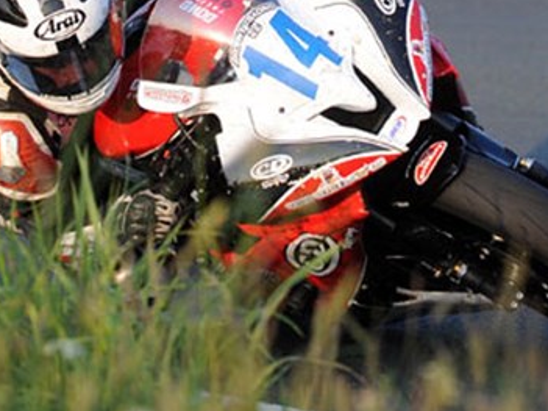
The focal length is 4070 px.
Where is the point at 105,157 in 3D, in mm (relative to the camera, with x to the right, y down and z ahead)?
(-439, -126, 10603)

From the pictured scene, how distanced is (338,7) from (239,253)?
69 cm

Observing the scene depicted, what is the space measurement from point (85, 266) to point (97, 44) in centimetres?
74

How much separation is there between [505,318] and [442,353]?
1.74 feet

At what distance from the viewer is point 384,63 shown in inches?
391

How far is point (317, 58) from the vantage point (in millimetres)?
9871

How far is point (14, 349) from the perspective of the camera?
859 cm

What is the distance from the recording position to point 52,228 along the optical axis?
404 inches

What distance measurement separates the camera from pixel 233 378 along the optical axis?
25.8 feet

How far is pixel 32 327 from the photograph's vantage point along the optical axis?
29.4 feet

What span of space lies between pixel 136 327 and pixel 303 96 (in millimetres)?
957

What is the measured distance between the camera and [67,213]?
34.4 feet

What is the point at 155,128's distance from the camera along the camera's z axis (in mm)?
10429

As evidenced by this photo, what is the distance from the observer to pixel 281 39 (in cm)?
994

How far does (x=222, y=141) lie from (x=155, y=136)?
0.39 meters

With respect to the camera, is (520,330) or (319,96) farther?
(520,330)

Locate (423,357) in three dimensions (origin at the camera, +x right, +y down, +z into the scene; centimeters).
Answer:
(42, 43, 1146)

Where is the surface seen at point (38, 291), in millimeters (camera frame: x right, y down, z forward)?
(-532, 194, 9193)

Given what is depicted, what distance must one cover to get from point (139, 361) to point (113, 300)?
28.1 inches

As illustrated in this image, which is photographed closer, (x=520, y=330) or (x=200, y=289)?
(x=200, y=289)
